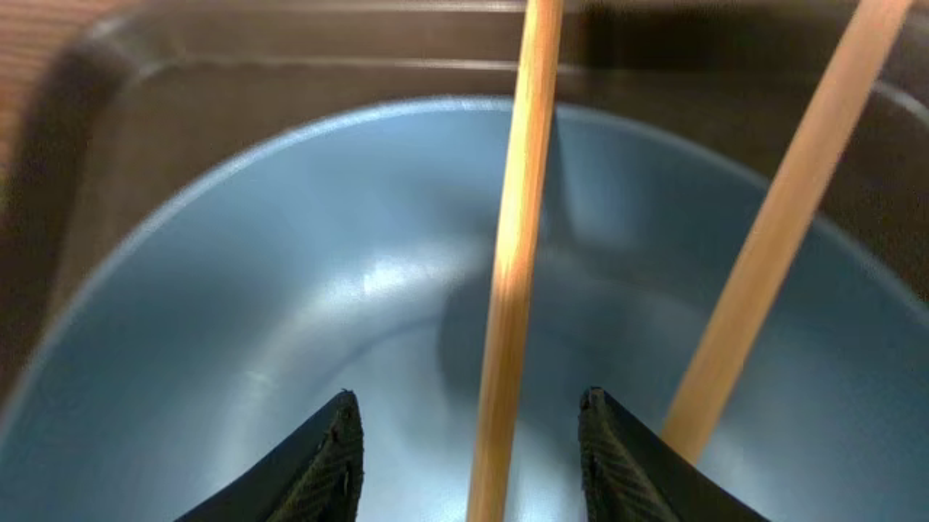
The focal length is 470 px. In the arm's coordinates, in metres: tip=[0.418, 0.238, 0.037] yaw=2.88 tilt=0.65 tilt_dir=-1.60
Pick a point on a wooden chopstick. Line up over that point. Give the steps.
Wooden chopstick: pixel (839, 96)
Spot straight below the gripper: (483, 409)
Error right in the picture ≈ 0.068 m
Error up in the picture ≈ 0.059 m
Picture right, in the arm's axes = (cos(yaw), sin(yaw)) = (cos(2.88), sin(2.88)) = (-0.966, 0.259)
Picture up, in the arm's axes = (-sin(yaw), cos(yaw)) = (-0.259, -0.966)
Move = error right × picture right + error up × picture up = 0.068 × (-0.966, 0.259) + 0.059 × (-0.259, -0.966) = (-0.081, -0.039) m
Goal = tip + move = (0.418, 0.238) + (-0.081, -0.039) = (0.337, 0.199) m
Length of the move = √((-0.081)² + (-0.039)²) = 0.090 m
Lined up before moving (within 0.02 m)? 0.090 ≥ 0.02, so no
